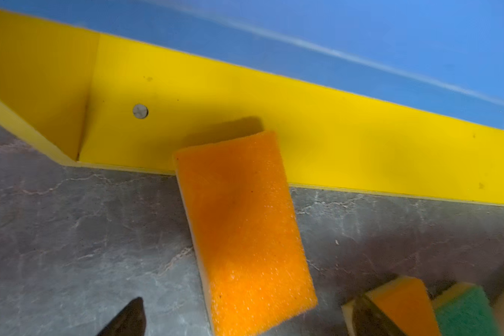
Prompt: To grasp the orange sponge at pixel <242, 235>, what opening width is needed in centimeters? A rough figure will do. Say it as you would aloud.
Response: Seven centimetres

